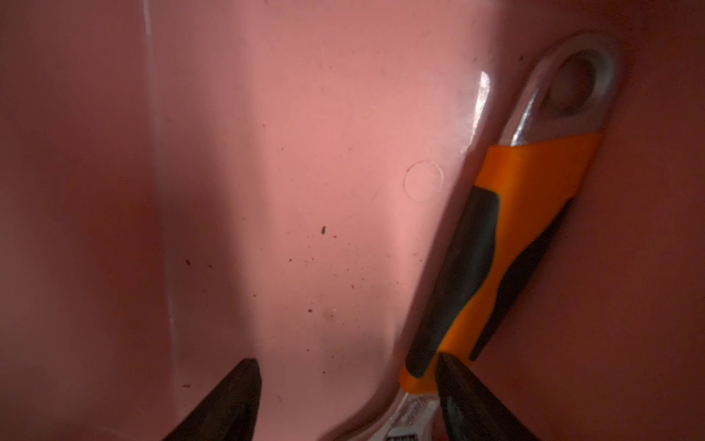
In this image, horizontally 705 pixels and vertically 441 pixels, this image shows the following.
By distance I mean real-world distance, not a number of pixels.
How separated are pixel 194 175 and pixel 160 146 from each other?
0.041 feet

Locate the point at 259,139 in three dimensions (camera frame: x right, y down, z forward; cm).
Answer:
(-2.8, -2.6, 7.8)

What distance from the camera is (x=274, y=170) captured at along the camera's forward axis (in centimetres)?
8.2

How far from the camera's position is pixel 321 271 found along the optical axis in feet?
0.308

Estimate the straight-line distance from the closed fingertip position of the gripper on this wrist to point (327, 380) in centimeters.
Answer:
2.3

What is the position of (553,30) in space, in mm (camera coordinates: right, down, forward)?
(57, -52, 69)

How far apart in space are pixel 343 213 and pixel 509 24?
2.74 inches

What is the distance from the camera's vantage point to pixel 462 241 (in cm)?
8.1

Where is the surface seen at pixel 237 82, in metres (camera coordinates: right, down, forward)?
(-0.033, -0.041, 0.073)

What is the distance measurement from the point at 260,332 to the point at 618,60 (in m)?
0.141

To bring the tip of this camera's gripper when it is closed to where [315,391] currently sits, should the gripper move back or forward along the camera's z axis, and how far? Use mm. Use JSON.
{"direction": "forward", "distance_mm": 18}

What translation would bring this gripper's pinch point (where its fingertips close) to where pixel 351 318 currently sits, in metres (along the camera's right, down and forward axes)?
(0.001, -0.016, 0.005)

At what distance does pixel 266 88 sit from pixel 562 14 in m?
0.085

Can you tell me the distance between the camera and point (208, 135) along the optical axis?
0.078 meters

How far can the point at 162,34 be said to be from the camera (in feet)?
0.227

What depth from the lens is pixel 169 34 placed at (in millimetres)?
69

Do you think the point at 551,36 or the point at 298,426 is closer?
the point at 551,36

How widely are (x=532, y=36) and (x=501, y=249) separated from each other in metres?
0.058

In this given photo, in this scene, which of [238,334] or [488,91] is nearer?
[488,91]

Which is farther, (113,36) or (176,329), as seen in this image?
(176,329)

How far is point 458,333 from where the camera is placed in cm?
8.8

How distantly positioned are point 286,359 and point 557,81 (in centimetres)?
13.1

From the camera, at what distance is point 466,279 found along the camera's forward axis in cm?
8.2

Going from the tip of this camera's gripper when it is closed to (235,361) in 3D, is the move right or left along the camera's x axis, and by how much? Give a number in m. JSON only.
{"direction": "left", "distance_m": 0.049}

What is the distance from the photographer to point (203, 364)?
0.108 meters
